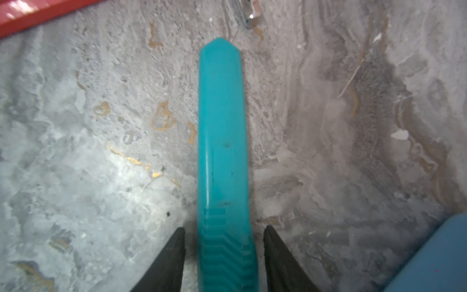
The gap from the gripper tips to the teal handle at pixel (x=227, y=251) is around 0.013 m.
